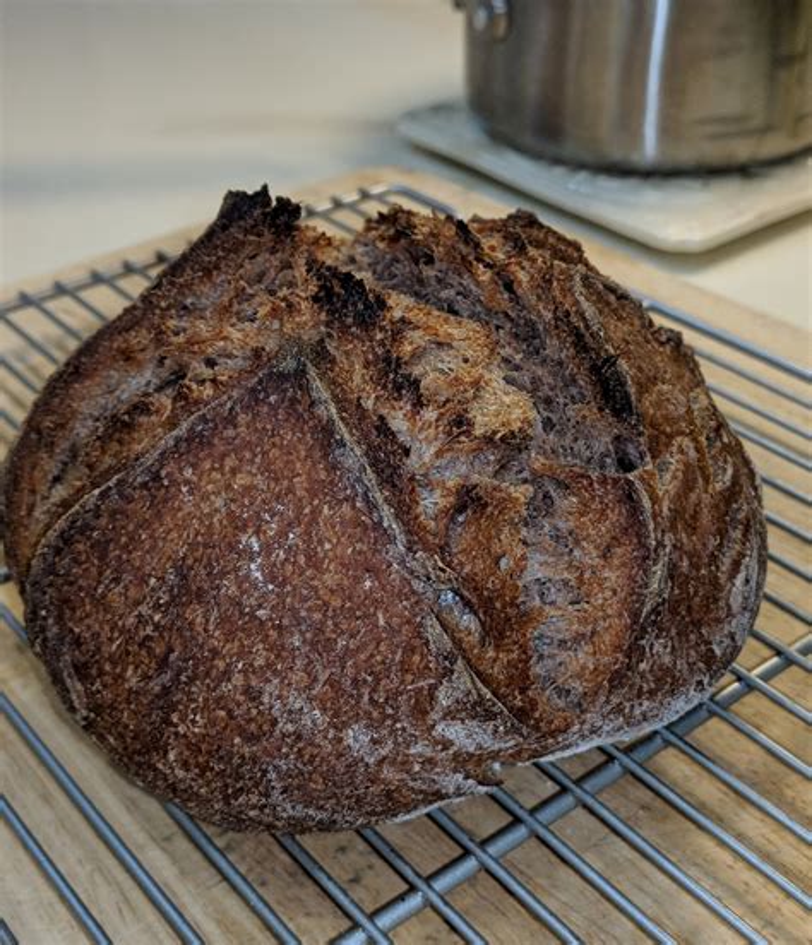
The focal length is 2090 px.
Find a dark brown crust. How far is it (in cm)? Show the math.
Location: (381, 521)
Opposite edges: (11, 557), (756, 480)
Span in the image = sqrt((756 - 11)**2 + (557 - 480)**2) = 749 px
Actual span ~ 21.5 cm
Depth = focal length * actual span / span in the image = 2090 * 21.5 / 749 = 60.0 cm
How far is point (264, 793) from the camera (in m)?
0.591
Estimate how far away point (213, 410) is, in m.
0.602
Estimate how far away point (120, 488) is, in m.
0.606
